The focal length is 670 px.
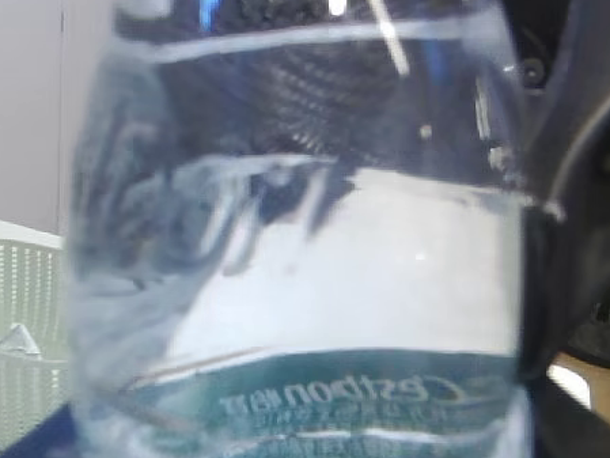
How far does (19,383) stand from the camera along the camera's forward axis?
44.5 cm

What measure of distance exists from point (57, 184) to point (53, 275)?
111.7 cm

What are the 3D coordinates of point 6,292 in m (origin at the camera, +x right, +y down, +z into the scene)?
(-0.270, 0.057, 0.612)

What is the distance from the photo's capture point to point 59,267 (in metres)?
0.604

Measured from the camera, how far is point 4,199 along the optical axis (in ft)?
4.887

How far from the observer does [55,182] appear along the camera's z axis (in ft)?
5.368

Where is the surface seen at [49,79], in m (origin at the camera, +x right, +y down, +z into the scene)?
(-0.584, -0.342, 1.522)

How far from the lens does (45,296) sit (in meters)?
0.610

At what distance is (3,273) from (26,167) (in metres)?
1.005

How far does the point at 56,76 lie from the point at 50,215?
1.116 feet

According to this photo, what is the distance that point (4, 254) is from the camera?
0.605m

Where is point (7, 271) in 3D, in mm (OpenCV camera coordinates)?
(-267, 37, 608)

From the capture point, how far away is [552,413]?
0.286ft

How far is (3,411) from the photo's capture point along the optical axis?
45.9cm

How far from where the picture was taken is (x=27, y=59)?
1.444m
